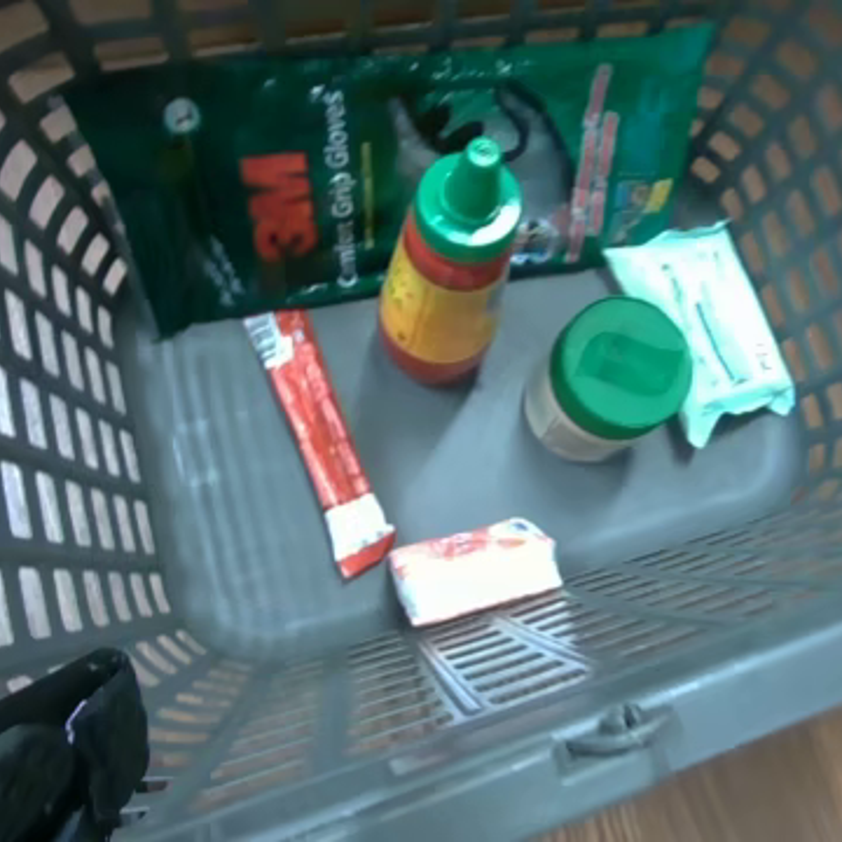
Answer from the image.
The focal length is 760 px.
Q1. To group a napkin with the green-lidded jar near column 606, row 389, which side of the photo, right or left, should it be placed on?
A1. Right

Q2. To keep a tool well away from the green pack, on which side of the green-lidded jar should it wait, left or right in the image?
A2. Right

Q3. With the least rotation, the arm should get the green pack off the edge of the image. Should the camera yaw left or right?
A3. Right

